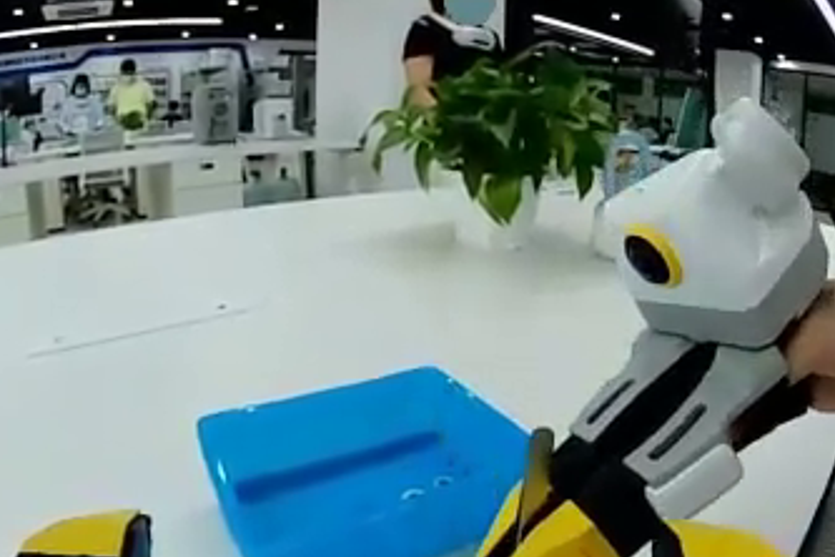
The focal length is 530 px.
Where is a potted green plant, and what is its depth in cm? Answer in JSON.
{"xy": [520, 119], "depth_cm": 71.4}
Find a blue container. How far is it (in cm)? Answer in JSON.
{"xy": [347, 482], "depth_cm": 31.2}
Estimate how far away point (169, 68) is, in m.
4.67
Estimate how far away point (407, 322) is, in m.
0.56
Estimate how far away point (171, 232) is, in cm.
93.2
